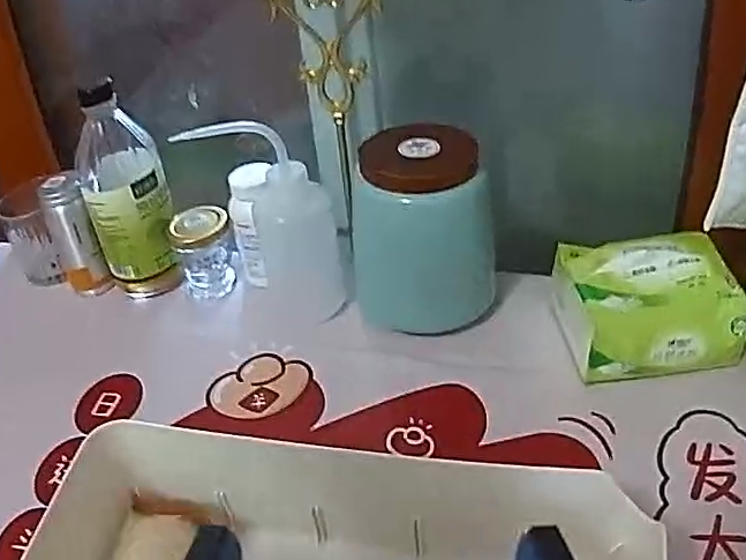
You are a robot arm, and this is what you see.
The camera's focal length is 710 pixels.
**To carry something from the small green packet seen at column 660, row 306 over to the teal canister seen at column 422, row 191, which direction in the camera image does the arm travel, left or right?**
left

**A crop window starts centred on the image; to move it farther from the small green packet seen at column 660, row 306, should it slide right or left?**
left

